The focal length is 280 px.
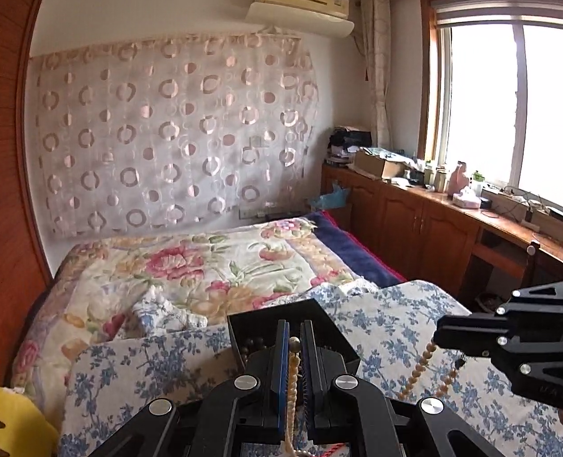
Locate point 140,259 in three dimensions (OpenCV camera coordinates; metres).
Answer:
(-0.669, 0.130, 1.172)

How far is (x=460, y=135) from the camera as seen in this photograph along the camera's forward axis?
1.659m

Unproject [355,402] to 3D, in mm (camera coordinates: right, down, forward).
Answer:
(21, 49, 65)

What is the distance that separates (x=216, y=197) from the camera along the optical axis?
84.70 inches

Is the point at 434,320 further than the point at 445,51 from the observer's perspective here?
No

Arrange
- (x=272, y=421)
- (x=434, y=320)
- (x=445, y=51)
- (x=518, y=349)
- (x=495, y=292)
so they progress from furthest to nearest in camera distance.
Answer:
(x=445, y=51), (x=495, y=292), (x=434, y=320), (x=518, y=349), (x=272, y=421)

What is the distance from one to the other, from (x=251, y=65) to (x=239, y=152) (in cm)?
71.8

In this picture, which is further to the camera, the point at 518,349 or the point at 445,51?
the point at 445,51

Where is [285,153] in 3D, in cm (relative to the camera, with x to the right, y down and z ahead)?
(2.7, -62.1, 222.1)

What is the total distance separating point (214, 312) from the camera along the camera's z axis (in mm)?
836

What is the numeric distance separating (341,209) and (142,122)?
1.632 metres

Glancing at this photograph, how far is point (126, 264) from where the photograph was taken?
3.687 ft

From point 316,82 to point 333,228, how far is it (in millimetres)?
1390

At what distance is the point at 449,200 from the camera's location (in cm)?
141.4

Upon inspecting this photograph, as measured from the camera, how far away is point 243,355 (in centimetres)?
32.9

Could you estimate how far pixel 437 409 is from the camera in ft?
0.179

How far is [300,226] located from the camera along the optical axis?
1566 millimetres

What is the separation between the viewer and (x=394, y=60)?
1.889 meters

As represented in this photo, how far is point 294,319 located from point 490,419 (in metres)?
0.319

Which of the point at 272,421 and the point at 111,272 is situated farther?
the point at 111,272

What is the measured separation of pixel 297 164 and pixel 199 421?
2319 millimetres

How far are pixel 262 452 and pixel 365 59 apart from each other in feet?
9.268

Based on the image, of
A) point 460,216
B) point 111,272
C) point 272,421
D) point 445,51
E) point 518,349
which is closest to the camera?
point 272,421
